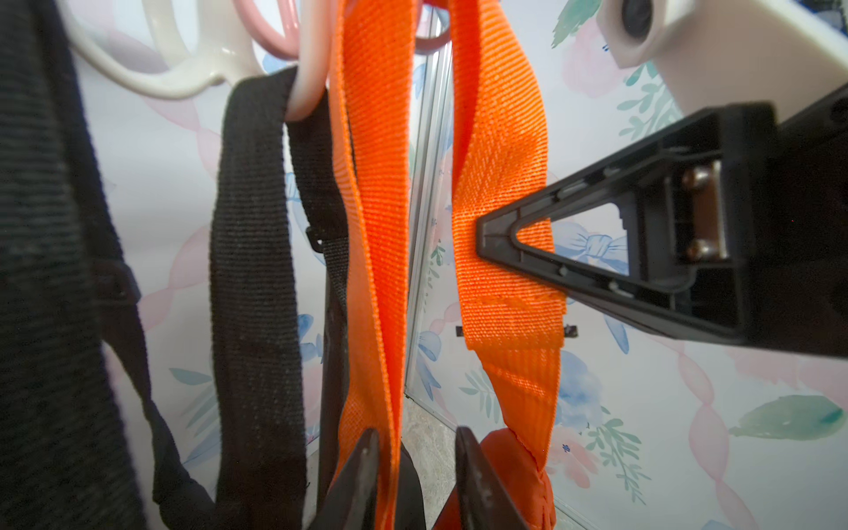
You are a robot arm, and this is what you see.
What lateral offset separates the orange strap at pixel [501, 183] from the gripper's fingertips? Use a full sentence. Seen from the wrist camera, the orange strap at pixel [501, 183] is offset from the fingertips by 3.1 centimeters right.
How far forward of the tool tip is the orange strap at pixel [501, 183], along the tool axis? Use a full sentence. To be level with the orange strap at pixel [501, 183], the gripper must still advance 5.0 centimeters.
Check the wrist cam and decide if the hand goes up or down to aim at the orange strap at pixel [501, 183]. Use a full sentence. To be aimed dead at the orange strap at pixel [501, 183], I should move in my camera view up.
